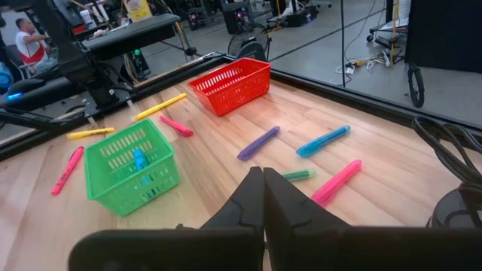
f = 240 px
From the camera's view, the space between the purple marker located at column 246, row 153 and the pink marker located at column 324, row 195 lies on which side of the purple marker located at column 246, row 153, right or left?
Right.
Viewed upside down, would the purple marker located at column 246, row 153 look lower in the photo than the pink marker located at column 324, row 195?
Yes.
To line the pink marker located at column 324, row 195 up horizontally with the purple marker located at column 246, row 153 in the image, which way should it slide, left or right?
Left.
